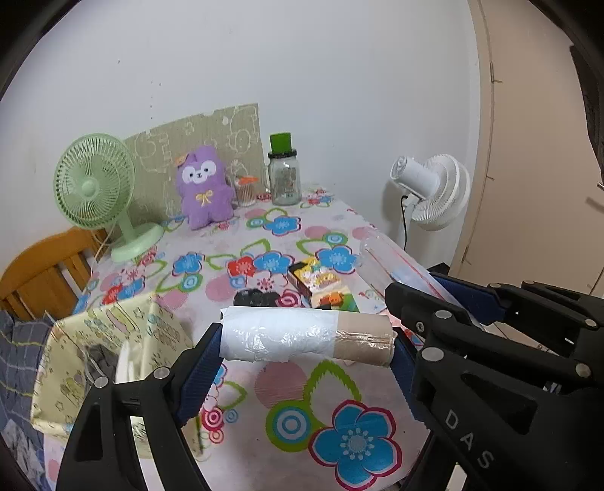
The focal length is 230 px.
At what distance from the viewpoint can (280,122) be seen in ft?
1.920

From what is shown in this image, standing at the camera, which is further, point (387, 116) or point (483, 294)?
point (387, 116)

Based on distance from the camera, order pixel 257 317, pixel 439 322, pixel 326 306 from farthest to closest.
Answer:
pixel 326 306
pixel 257 317
pixel 439 322

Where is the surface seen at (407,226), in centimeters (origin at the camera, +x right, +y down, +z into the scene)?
(37.1, -13.3, 76.8)

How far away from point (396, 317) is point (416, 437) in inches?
6.19

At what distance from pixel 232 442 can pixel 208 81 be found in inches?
29.31

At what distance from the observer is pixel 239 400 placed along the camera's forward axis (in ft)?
0.692

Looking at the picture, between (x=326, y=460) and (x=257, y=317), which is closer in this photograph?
(x=257, y=317)

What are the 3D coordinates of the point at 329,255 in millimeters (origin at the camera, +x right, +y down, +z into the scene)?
(44, -15, 404)

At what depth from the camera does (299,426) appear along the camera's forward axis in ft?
0.610

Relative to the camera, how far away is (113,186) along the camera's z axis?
0.337 metres

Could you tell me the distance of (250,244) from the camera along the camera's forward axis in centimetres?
45.5

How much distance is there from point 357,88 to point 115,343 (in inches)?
34.16

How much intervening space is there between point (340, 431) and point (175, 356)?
0.180 meters

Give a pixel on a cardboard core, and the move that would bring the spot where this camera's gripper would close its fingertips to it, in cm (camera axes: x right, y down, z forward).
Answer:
(306, 339), offset (0.1, -0.1, -2.9)

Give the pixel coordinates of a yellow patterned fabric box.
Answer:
[106, 359]

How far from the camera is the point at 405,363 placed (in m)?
0.081

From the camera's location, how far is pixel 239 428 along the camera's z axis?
18.4cm

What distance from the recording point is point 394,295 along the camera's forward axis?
116 mm

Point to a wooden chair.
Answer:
[42, 272]

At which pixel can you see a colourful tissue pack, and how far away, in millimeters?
(321, 287), 305 millimeters
